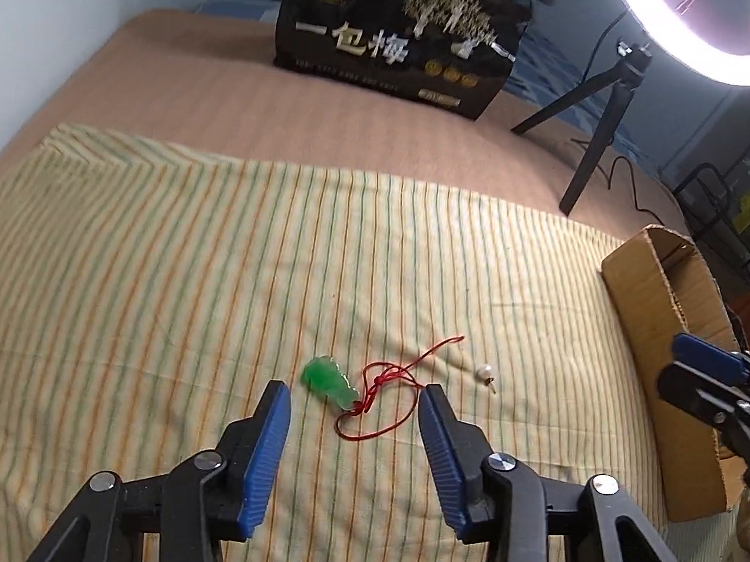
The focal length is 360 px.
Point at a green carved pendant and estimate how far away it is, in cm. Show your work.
Pixel: (329, 382)
Edge pixels: (308, 363), (351, 406)
Size in the image = √((351 − 308)² + (406 − 363)²) = 61 px
Actual size ≈ 3.0 cm
Distance = focal length × actual size ÷ size in the image = 360 × 3.0 ÷ 61 = 17.7 cm
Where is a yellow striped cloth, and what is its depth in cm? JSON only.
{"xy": [172, 294], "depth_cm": 17.3}
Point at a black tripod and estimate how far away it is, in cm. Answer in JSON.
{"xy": [602, 132], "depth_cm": 26.9}
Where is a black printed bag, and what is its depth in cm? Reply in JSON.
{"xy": [397, 35], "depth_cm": 27.9}
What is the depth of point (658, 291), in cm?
20.8
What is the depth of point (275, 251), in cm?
20.1
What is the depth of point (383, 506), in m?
0.151
